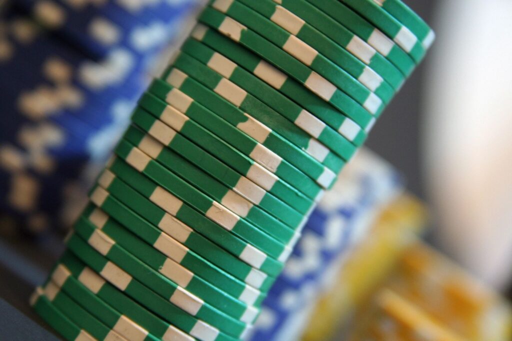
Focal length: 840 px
**Estimate the camera's range to the spot at (210, 210).
[A] 9 centimeters
[B] 16 centimeters**
B

**Find the distance between the spot at (9, 199) and the camera.
[A] 22 centimeters
[B] 36 centimeters**
A

**Give the depth of the green chip rim at (184, 209) relative to the camera.
[A] 32 centimeters
[B] 17 centimeters**
B

**I'd like the distance from the camera to the green poker chip at (175, 254).
[A] 17 centimeters
[B] 34 centimeters**
A

**How much depth separates the spot at (296, 213) from the spot at (14, 170)?
[A] 4 centimeters
[B] 7 centimeters**
A

**From the green poker chip at (175, 254), how far is the green chip rim at (184, 209) in cm? Round it.**
1 centimeter.

**Estimate how far the spot at (210, 210) lies from the spot at (9, 199) in the physical scene.
[A] 14 centimeters
[B] 26 centimeters
[C] 48 centimeters
[D] 8 centimeters**
D

